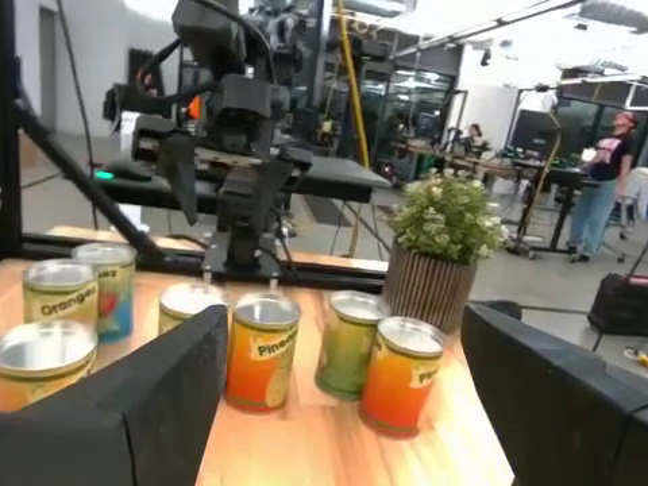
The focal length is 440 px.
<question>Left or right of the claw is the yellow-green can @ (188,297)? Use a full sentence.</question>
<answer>Relative to the end effector, the yellow-green can @ (188,297) falls on the left.</answer>
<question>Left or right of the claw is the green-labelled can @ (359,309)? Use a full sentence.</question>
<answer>Relative to the end effector, the green-labelled can @ (359,309) falls on the right.</answer>
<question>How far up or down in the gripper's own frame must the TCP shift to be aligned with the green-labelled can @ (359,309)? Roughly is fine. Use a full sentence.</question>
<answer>The up/down move of the end effector in its own frame that lines it up with the green-labelled can @ (359,309) is 17 cm down.</answer>
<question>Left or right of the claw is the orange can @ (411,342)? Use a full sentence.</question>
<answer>Relative to the end effector, the orange can @ (411,342) falls on the right.</answer>
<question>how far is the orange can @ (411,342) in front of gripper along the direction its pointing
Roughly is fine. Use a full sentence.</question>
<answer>Moving straight along its axis, the tool tip reaches the level of the orange can @ (411,342) after 25 cm.</answer>
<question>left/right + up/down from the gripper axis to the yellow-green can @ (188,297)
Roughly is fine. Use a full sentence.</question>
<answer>The sideways and vertical offset from the gripper's axis to the yellow-green can @ (188,297) is 13 cm left and 14 cm down.</answer>
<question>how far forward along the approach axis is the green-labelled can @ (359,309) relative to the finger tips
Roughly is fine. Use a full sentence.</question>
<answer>For the fingertips to be even with the green-labelled can @ (359,309), the arm must advance 31 cm.</answer>
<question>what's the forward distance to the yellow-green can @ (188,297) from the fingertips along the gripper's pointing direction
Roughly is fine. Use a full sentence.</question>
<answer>For the fingertips to be even with the yellow-green can @ (188,297), the arm must advance 28 cm.</answer>
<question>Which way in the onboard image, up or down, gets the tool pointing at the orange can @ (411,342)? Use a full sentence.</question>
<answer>In the camera picture, the jaws need to travel toward the orange can @ (411,342) by going down.</answer>
